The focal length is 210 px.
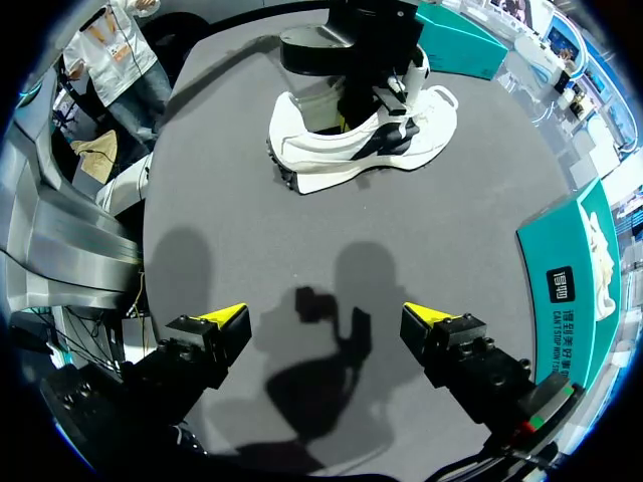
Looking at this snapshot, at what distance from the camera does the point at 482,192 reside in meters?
0.270

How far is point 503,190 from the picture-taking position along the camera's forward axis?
0.270m

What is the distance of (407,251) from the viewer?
0.251 m

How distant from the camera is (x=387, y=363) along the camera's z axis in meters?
0.214

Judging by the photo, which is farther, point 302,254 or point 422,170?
point 422,170

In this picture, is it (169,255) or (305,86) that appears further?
(305,86)

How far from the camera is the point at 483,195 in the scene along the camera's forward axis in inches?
10.58

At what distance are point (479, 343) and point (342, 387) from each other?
0.688ft

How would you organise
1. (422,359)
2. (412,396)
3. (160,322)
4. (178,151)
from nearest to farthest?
(422,359)
(412,396)
(160,322)
(178,151)

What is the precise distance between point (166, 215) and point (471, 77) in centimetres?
77.5

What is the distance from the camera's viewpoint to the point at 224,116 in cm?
32.5

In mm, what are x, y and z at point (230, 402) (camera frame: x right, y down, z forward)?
(-131, 233, 199)

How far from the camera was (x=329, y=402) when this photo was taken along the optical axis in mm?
201

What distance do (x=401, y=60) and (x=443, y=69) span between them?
39.4 centimetres

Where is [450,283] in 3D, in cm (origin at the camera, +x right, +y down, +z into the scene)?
(16.2, 6.8, 23.7)

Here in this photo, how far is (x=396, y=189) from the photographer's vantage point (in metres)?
0.274

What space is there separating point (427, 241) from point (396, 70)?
8.06 inches

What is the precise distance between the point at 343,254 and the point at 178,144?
0.371m

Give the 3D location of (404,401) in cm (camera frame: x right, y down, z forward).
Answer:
(10.1, 22.0, 19.6)

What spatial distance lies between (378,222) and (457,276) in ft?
0.434

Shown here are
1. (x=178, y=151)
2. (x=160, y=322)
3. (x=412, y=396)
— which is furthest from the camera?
(x=178, y=151)

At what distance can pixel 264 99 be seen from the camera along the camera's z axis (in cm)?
33.2
